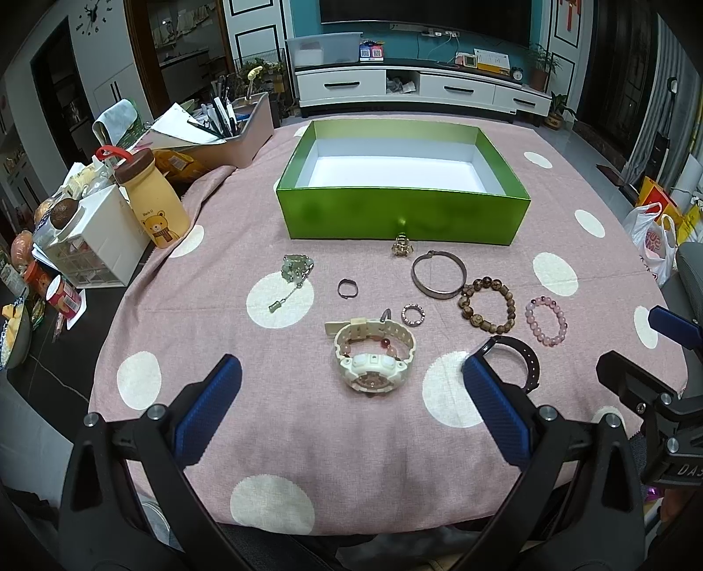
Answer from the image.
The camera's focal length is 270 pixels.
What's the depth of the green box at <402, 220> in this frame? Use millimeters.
283 millimetres
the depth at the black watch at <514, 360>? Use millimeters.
213 millimetres
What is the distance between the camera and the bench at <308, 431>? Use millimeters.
191 millimetres
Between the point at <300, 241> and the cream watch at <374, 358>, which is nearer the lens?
The cream watch at <374, 358>
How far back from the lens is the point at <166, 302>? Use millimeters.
272 millimetres
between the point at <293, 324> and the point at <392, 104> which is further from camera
The point at <392, 104>
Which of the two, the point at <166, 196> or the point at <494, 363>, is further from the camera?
The point at <166, 196>
